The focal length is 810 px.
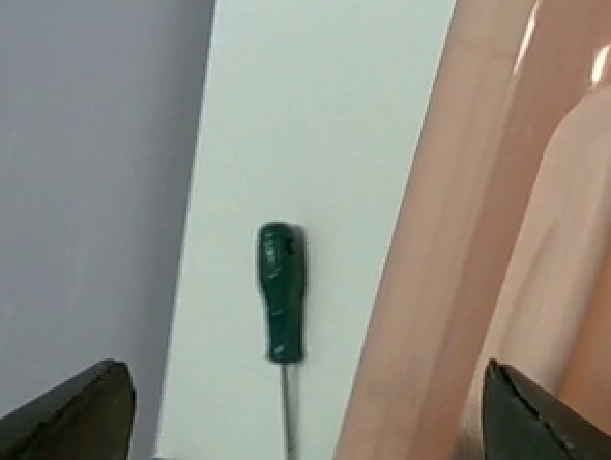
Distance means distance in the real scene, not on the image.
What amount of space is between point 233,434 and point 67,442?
0.540m

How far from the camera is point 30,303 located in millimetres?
687

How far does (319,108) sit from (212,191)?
0.485 ft

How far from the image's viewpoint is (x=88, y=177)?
69.4cm

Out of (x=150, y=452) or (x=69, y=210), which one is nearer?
(x=69, y=210)

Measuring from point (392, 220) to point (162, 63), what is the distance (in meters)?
0.304

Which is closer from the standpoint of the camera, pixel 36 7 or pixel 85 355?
pixel 36 7

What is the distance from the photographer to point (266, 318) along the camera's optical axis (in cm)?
57.3

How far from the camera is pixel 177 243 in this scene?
0.755 metres

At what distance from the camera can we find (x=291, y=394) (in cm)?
57.9

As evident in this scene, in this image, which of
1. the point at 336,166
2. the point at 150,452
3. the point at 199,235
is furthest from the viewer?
the point at 150,452

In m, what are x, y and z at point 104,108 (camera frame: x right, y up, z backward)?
(-0.167, 0.100, -0.691)

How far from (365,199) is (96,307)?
0.312 m

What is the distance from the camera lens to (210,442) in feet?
2.183

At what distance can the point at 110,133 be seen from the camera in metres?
0.699

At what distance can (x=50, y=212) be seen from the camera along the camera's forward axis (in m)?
0.681

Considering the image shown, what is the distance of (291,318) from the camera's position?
1.858 ft

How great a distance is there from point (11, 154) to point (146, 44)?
0.475 feet

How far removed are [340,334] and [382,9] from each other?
0.210 m

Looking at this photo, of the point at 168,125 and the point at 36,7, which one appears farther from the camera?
the point at 168,125

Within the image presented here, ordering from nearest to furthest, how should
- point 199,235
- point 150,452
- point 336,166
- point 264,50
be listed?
point 336,166 < point 264,50 < point 199,235 < point 150,452

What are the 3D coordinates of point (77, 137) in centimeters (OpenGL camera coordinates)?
(-18.7, 7.5, -68.3)

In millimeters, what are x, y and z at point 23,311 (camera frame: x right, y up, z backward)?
(-236, -69, -685)
